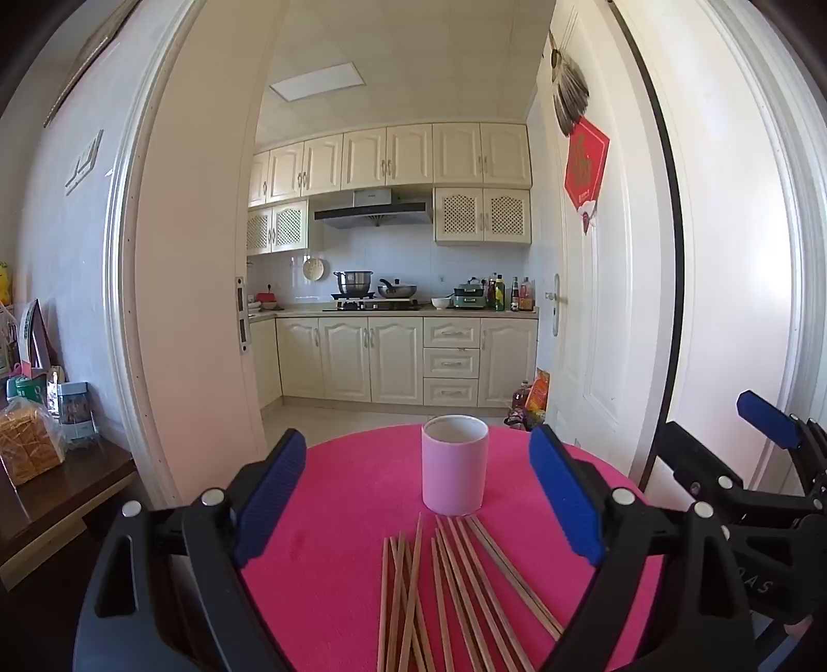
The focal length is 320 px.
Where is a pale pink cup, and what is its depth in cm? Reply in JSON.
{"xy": [463, 486], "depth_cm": 34.6}
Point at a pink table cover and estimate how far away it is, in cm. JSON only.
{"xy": [314, 582], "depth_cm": 24.2}
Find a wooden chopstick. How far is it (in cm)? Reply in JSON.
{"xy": [460, 523], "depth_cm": 33.2}
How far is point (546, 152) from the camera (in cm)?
154.4
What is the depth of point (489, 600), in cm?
21.5
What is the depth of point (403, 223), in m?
2.484
